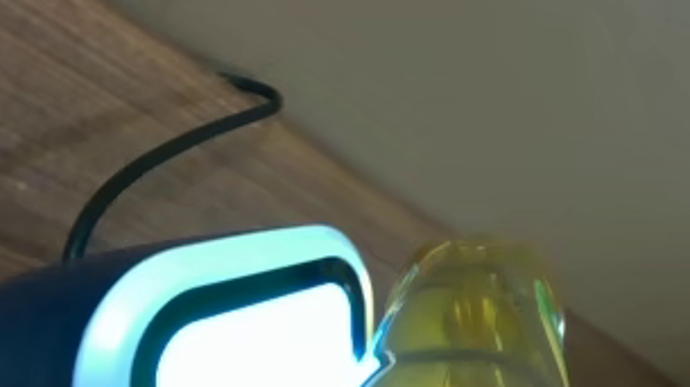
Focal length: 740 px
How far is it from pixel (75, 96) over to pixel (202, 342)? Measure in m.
About 0.135 metres, straight-line.
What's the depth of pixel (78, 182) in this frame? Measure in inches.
I'd say 9.5 inches.
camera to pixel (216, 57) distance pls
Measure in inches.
Roughly 11.8 inches from the viewpoint.
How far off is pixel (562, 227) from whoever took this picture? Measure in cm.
42.3 centimetres, roughly.
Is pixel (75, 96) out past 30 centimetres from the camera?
Nope
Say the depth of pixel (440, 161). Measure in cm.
That's 36.3 centimetres.
